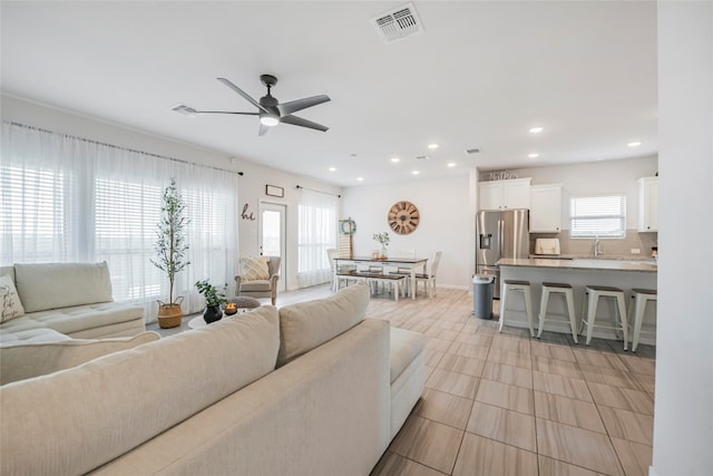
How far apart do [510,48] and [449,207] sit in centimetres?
473

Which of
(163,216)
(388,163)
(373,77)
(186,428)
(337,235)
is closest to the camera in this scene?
(186,428)

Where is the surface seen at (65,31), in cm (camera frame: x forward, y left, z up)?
(202, 209, 148)

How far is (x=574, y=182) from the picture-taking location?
5633 millimetres

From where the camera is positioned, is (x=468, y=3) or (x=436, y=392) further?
(x=436, y=392)

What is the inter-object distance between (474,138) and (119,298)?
5.33 meters

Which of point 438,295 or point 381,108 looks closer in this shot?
point 381,108

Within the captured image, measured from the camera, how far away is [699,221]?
1.13 meters

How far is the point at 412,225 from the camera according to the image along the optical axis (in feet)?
23.6

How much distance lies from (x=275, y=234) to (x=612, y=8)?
5.69 m

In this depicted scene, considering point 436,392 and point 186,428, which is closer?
point 186,428

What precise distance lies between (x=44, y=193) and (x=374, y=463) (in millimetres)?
4263

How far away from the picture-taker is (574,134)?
13.0 ft

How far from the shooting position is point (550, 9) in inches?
71.9

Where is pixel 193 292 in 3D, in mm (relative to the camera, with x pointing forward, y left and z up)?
(4422, 2557, -855)

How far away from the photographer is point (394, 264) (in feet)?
18.5

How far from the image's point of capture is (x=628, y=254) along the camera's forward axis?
5270mm

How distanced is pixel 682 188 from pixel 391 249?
251 inches

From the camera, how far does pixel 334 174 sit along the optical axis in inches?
258

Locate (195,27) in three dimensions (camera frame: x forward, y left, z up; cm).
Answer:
(198, 113, 148)

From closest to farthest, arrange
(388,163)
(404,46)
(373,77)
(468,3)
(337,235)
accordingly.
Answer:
(468,3) < (404,46) < (373,77) < (388,163) < (337,235)

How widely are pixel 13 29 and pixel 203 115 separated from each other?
151cm

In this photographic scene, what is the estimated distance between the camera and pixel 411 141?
4266 millimetres
